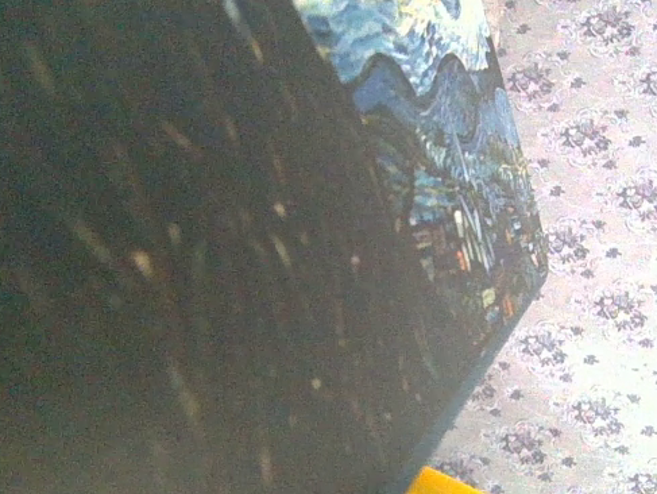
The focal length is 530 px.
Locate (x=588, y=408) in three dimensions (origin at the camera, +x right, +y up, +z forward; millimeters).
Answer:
(263, -164, 548)

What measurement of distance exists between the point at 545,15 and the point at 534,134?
125mm

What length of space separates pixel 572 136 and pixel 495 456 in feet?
1.147

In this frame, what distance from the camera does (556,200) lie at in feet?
1.870

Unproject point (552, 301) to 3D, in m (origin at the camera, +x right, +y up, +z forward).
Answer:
(0.233, -0.058, 0.568)

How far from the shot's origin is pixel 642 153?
541 mm

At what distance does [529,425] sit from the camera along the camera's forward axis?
571 mm

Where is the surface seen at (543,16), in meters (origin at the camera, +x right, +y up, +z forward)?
(0.226, 0.242, 0.585)

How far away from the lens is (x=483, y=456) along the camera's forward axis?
58.9 cm

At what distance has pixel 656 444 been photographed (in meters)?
0.523

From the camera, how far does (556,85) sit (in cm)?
57.6

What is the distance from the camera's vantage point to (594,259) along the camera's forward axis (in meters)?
0.553

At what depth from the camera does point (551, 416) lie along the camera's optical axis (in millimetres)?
562

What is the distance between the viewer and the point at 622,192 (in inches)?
21.49

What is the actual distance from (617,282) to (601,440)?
6.28 inches
